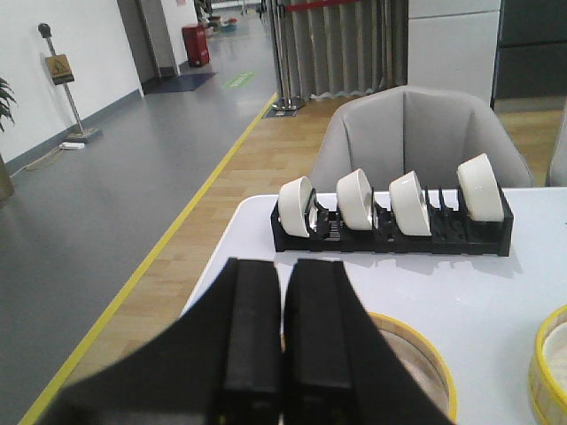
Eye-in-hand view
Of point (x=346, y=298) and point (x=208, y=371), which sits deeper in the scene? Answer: point (x=346, y=298)
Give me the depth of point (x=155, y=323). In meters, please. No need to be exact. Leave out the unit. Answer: 1.81
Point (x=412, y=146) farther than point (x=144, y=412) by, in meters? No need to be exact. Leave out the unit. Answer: 0.99
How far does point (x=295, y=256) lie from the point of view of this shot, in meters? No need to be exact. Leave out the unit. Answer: 0.80
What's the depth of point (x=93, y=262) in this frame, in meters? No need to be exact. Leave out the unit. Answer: 2.28
